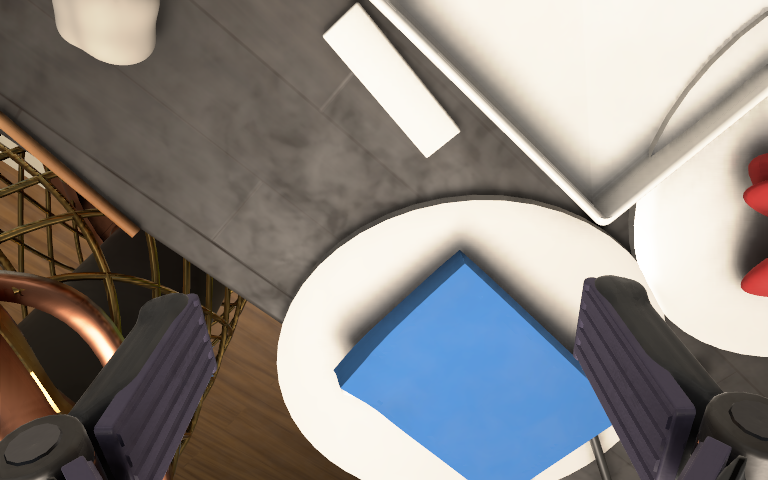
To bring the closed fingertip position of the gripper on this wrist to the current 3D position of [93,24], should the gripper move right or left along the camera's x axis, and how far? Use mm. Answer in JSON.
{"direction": "left", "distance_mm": 209}

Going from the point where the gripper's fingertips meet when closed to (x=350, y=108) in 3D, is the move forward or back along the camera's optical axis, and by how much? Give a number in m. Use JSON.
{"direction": "forward", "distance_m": 0.325}

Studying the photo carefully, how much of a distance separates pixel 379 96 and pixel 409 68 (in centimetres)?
3.5

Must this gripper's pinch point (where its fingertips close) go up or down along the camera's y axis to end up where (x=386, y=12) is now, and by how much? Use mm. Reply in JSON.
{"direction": "up", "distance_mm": 191}

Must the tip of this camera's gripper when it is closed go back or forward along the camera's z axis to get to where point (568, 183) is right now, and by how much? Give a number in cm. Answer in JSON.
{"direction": "forward", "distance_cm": 31.0}

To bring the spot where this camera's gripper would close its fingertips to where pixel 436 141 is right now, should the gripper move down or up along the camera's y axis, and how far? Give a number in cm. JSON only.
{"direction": "up", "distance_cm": 11.1}

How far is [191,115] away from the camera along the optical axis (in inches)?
18.26

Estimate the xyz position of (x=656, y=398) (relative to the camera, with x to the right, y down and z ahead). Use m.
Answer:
(0.050, 0.029, 0.094)

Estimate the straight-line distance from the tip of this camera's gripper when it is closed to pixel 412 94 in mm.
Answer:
345

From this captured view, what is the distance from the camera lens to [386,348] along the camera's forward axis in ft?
1.663

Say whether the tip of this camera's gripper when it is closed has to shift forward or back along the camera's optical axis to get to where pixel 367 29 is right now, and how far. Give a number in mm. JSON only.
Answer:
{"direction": "forward", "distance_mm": 287}

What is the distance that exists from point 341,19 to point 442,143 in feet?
0.447

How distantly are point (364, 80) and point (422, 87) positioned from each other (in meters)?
0.050

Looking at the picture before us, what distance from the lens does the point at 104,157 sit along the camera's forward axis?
0.483 meters

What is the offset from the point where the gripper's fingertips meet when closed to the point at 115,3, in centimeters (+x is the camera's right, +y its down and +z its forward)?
(-19.1, -18.8, 22.5)

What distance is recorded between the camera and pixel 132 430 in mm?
97

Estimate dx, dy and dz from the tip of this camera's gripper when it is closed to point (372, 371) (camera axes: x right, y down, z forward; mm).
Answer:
(-13, 111, 379)

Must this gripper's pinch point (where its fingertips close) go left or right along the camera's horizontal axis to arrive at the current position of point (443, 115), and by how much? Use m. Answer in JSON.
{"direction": "right", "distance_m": 0.051}

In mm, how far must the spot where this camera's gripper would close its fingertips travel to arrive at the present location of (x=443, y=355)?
395

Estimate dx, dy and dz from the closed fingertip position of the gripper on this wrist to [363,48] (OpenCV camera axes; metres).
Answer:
(-0.019, -0.182, 0.293)
